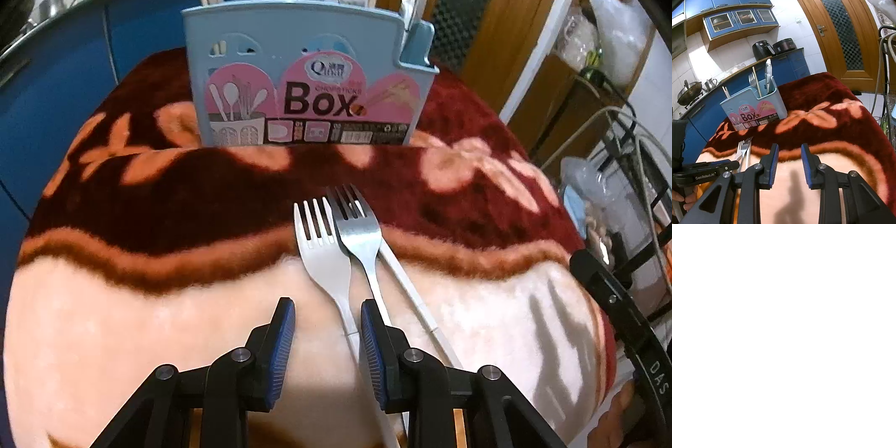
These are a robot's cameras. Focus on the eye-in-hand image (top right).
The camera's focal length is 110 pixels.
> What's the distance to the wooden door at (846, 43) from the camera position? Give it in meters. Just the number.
0.958
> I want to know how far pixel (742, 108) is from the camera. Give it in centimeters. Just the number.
28.6
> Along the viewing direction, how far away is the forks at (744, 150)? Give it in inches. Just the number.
8.7
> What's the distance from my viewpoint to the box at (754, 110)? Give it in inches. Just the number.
11.2
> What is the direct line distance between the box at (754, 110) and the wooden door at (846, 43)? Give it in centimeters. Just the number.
139.9
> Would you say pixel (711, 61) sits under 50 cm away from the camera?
No.
